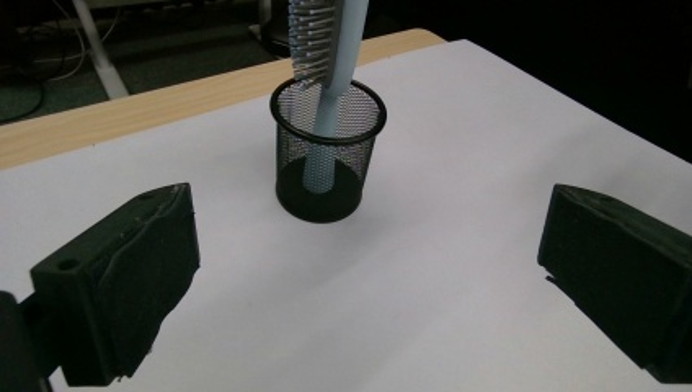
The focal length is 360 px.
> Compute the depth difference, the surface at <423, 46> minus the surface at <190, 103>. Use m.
0.190
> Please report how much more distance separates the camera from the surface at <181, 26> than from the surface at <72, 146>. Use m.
1.388
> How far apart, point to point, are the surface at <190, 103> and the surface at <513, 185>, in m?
0.392
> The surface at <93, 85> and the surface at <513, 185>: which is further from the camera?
surface at <93, 85>
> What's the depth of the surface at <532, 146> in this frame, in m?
0.443
